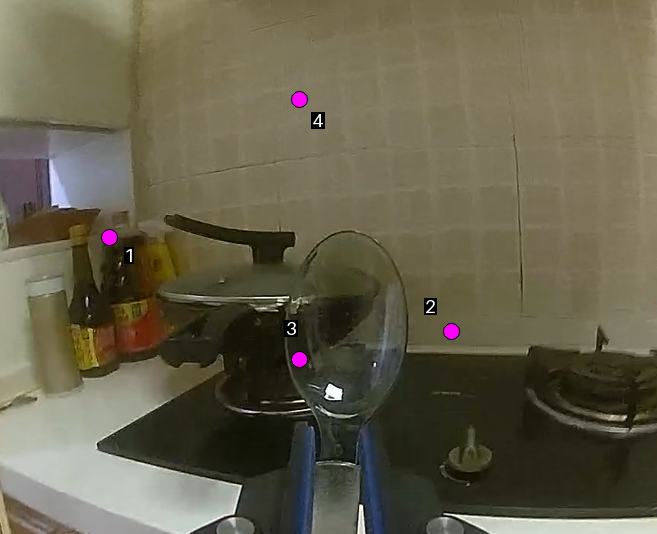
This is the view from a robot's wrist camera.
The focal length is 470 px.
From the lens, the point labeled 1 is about 85.6 cm away.
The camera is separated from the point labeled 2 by 82.7 cm.
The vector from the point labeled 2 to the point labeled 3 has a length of 74.6 cm.
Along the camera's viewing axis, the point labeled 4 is 88.1 cm out.
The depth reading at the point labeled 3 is 12.3 cm.
